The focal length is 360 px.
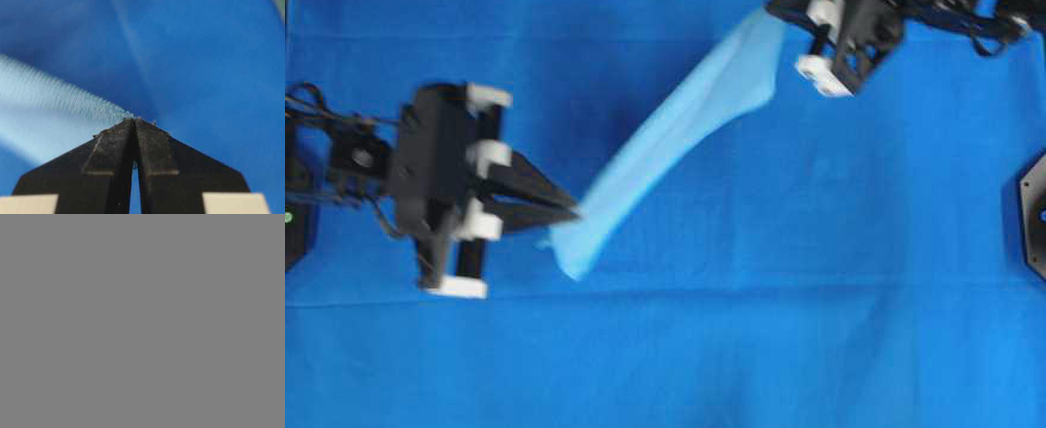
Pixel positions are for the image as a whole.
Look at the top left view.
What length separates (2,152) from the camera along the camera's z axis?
0.335 metres

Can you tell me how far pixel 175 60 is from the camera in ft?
1.186

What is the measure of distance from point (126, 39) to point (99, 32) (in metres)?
0.029

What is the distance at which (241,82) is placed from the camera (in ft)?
1.150

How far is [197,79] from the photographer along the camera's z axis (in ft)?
1.162

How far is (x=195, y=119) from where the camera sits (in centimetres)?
34.1

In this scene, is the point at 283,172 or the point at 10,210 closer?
the point at 10,210

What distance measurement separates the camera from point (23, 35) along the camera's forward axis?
0.375 metres

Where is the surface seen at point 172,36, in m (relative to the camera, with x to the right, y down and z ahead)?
(0.031, -0.072, 0.370)

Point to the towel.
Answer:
[30, 110]

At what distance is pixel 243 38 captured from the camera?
362 millimetres

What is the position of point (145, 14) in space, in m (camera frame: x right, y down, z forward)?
(0.003, -0.096, 0.379)

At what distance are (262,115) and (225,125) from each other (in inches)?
1.41

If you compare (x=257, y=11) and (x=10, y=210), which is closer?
(x=10, y=210)

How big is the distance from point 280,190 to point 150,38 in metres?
0.189

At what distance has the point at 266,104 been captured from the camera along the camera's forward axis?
0.343 m

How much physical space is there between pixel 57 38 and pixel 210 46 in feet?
0.507

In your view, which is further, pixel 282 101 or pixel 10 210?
pixel 282 101
